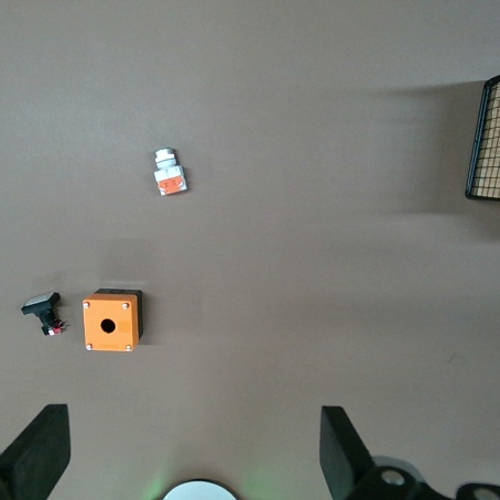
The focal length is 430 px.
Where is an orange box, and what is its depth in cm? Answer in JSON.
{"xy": [111, 311], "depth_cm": 60.9}
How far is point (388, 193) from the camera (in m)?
0.610
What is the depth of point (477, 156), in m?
0.584
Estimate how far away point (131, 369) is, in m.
0.696
